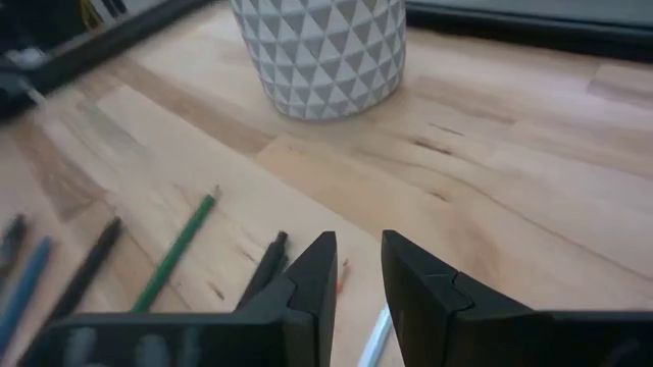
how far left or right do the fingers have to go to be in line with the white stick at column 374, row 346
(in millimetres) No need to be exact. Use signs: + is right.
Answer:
+12
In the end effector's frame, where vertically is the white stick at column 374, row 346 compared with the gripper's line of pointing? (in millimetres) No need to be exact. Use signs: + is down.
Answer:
+70
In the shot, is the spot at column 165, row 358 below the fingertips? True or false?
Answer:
True
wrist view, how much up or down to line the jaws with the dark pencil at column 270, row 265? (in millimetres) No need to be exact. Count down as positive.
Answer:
+54
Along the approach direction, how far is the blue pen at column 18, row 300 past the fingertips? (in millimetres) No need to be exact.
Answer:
77
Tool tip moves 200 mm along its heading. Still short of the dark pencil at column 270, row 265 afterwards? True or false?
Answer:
False
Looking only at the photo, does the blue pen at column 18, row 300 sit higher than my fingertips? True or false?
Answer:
False
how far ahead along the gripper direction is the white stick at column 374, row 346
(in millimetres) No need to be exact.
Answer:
22
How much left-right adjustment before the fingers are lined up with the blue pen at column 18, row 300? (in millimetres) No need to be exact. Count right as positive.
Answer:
-211
